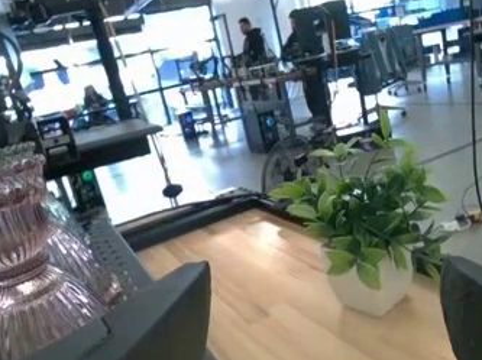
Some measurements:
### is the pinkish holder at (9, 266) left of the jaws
Yes.

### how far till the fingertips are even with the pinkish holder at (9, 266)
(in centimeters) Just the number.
6.0

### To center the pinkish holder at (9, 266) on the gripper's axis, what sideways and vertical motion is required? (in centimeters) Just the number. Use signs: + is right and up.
[-11.4, -3.0]

